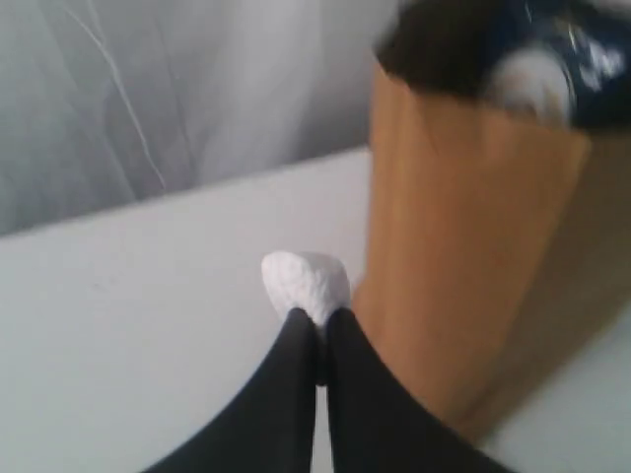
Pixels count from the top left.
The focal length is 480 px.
Relative to the camera, the bag wall at (x=473, y=256) sits at a depth of 230 millimeters.
From where the picture was taken, the surface at (x=338, y=361) is about 90 millimeters away.
The range from the camera to the surface at (x=312, y=395) is 86 millimeters.
Along the camera's viewing axis, the surface at (x=486, y=369) is 289 millimeters out.
The range from the camera to the surface at (x=554, y=221) is 198 millimeters.
